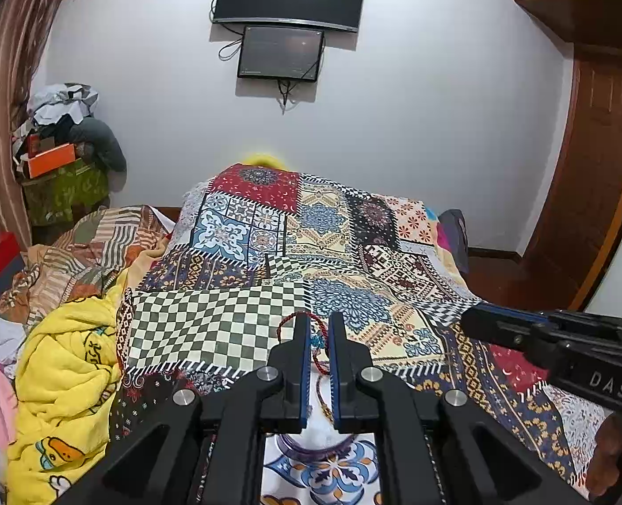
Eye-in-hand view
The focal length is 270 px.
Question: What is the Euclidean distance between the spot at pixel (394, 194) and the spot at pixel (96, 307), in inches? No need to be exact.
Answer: 61 inches

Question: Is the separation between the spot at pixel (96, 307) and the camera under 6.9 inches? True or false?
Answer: False

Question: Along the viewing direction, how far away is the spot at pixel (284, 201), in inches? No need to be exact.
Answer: 28 inches

